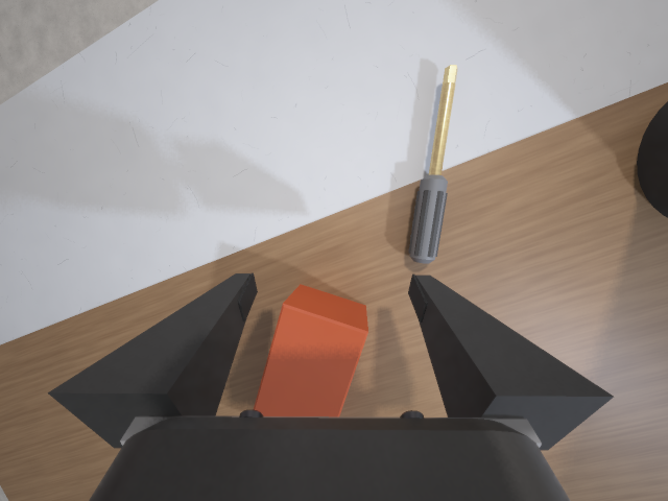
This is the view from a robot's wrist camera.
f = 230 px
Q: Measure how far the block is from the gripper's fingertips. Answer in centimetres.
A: 5.1 cm
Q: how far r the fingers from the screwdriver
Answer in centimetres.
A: 8.8 cm
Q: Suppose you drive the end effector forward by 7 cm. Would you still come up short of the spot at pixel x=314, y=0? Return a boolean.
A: true
